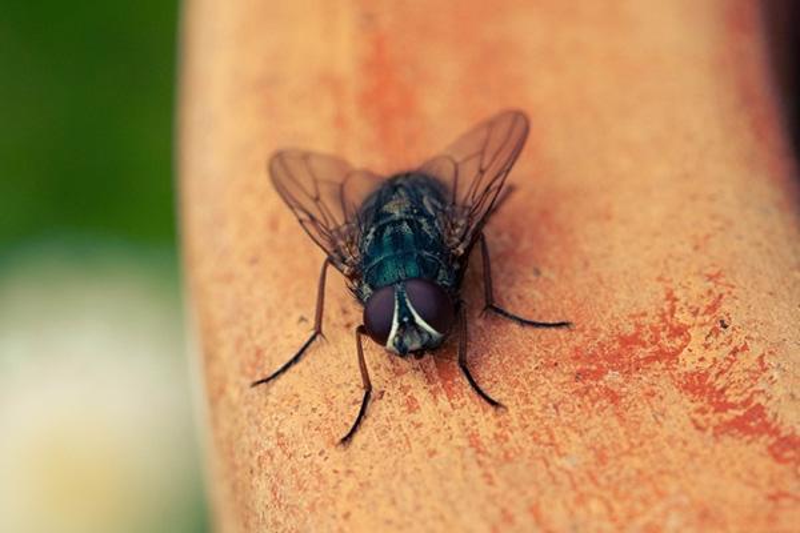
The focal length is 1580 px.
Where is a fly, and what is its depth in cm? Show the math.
Location: (404, 239)
Edges: (343, 441), (506, 111)
Apparent size = sqrt((506 - 343)^2 + (441 - 111)^2) = 368 px
Actual size: about 1.2 cm
Depth = focal length * actual size / apparent size = 1580 * 1.2 / 368 = 5.2 cm
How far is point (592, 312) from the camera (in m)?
0.045
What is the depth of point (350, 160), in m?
0.051
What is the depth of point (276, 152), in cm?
5.2
